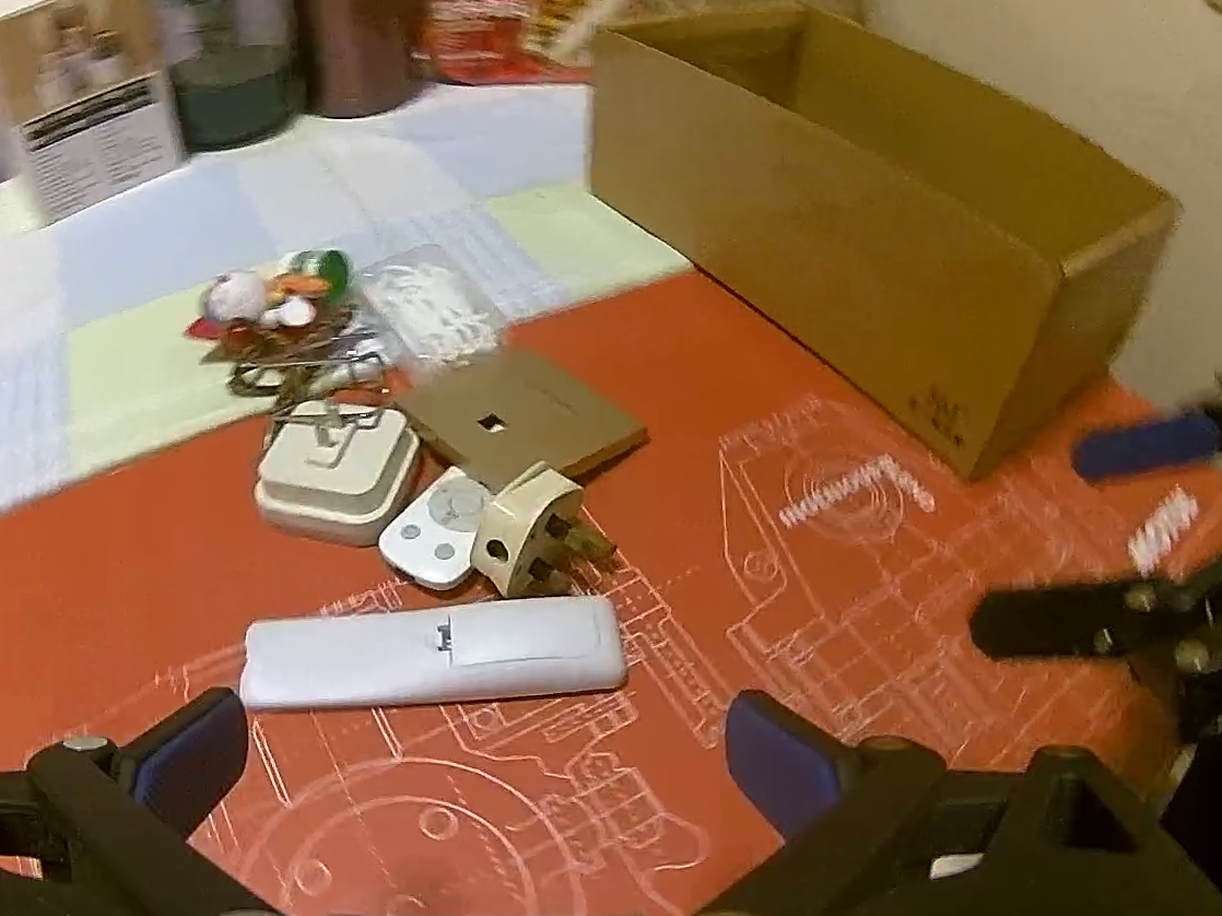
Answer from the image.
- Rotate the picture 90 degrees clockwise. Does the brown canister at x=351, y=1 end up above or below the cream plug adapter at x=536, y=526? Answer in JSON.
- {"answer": "above"}
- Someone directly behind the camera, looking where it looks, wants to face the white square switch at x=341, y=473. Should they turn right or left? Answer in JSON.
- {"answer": "left"}
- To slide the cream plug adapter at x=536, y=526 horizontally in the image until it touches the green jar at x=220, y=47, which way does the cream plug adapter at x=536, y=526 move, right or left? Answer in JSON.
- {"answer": "left"}
